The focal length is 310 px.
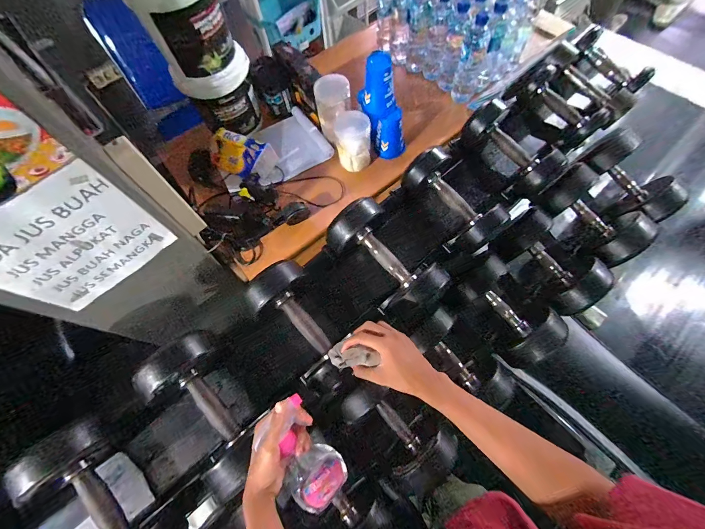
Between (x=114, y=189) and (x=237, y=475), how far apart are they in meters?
0.470

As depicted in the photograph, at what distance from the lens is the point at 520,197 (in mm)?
755

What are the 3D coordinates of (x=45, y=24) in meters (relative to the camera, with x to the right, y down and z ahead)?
(-1.094, -0.852, 1.103)

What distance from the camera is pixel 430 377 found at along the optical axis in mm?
454

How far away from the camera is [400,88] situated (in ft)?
3.222

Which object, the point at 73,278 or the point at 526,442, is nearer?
the point at 526,442

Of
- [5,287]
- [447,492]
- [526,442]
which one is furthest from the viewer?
[447,492]

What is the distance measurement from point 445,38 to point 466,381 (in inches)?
35.91

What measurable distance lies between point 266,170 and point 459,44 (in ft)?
2.008

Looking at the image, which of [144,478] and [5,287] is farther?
[144,478]

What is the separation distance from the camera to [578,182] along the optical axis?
0.923 meters

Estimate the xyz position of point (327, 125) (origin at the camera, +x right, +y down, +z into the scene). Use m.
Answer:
(-0.068, -0.373, 0.829)

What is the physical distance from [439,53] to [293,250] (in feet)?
2.293

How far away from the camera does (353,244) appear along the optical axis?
25.51 inches

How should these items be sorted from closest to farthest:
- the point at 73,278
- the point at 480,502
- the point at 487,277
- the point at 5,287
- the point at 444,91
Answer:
the point at 5,287 → the point at 73,278 → the point at 480,502 → the point at 487,277 → the point at 444,91

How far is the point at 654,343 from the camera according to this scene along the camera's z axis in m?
1.381

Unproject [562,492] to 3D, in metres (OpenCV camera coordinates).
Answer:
(0.243, 0.264, 0.359)

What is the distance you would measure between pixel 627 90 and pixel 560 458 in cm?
90.9

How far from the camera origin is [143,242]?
0.557 meters

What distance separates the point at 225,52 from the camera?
73.7 cm

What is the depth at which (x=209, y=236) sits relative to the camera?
0.777 meters

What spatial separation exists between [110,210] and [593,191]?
135.3cm

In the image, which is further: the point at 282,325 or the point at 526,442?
the point at 282,325
